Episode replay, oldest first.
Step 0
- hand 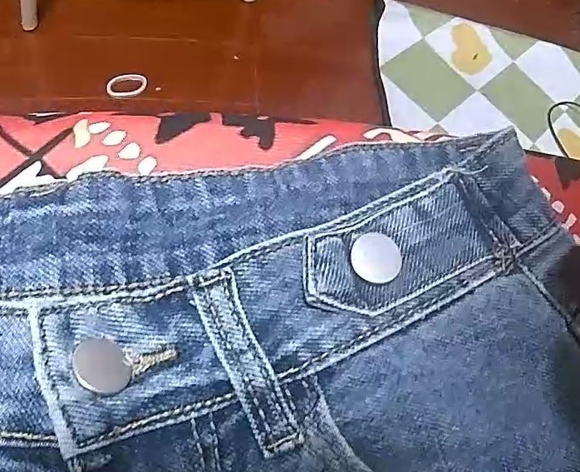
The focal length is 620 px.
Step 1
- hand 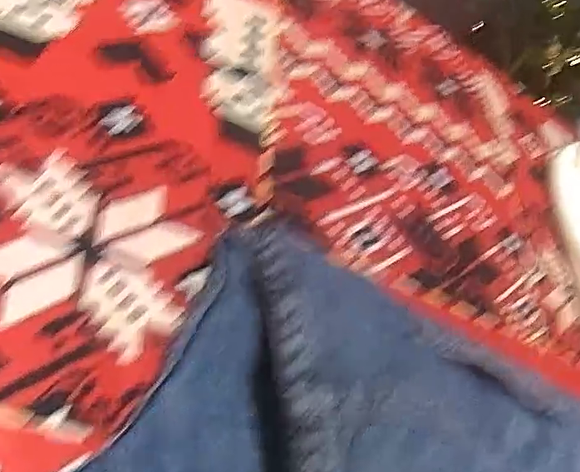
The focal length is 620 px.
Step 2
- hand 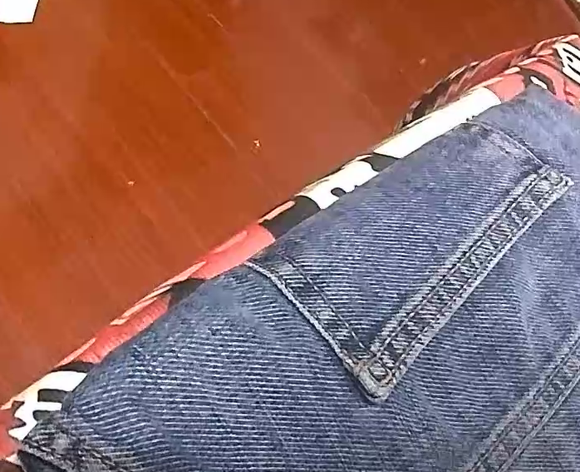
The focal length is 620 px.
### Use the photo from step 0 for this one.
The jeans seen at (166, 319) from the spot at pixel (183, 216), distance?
3.6 cm

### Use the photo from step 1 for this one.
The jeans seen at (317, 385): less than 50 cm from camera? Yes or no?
yes

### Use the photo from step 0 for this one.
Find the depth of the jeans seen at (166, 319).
16.7 cm

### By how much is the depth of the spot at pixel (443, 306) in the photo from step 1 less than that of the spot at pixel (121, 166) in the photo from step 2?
43.6 cm

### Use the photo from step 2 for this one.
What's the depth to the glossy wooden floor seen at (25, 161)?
75.4 cm

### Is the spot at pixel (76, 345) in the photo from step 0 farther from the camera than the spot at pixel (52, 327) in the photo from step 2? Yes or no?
no

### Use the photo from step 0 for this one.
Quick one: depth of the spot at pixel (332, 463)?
15.6 cm

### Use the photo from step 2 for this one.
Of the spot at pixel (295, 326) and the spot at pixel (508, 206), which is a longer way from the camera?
the spot at pixel (508, 206)

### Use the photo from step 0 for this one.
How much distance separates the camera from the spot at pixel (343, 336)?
17.5 cm

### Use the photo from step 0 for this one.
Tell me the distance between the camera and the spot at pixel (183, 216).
18.9 cm

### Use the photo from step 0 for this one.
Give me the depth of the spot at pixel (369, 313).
18.0 cm

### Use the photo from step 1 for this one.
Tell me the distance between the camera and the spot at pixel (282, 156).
34.2 cm

